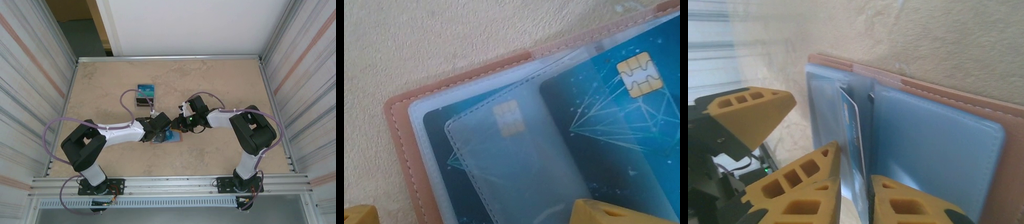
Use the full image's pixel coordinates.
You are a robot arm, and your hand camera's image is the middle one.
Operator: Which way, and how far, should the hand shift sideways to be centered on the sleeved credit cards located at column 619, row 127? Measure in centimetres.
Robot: Right: 4.6 centimetres
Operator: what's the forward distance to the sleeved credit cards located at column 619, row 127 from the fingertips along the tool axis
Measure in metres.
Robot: 0.009 metres
